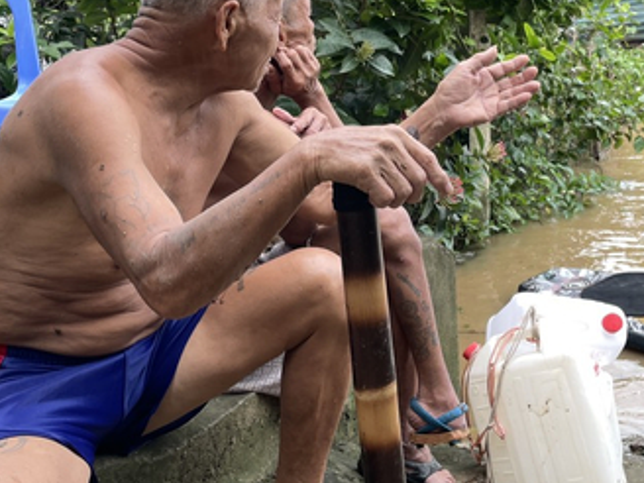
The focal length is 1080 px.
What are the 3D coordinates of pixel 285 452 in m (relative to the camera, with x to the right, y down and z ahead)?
(-0.07, 0.44, 2.33)

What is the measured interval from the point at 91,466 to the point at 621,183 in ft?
23.1

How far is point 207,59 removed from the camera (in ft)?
6.48

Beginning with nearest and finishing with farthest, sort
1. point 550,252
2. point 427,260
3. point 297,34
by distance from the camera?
point 297,34, point 427,260, point 550,252

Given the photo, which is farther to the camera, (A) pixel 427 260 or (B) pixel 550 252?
(B) pixel 550 252

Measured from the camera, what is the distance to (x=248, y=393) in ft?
8.67

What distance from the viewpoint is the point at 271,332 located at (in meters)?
2.22

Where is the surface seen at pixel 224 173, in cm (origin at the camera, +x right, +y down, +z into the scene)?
(-23, -16, 254)

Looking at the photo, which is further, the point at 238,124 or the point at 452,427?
the point at 452,427

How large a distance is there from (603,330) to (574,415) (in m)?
0.41

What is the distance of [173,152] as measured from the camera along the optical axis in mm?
2119

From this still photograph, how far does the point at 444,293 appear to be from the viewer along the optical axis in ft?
11.8

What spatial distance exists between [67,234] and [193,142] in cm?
32

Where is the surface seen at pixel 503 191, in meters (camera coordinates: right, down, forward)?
(1.11, -0.31, 6.56)

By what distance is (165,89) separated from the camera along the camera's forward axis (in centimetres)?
204

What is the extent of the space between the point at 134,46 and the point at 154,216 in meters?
0.43

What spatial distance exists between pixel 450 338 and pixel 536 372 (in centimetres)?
83

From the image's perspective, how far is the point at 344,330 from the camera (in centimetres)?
223

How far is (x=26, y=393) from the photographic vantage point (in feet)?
6.59

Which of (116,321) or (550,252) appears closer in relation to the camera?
(116,321)

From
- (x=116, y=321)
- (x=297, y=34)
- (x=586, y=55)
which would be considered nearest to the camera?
(x=116, y=321)

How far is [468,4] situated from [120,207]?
9.84ft

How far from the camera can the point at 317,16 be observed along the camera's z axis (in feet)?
12.9
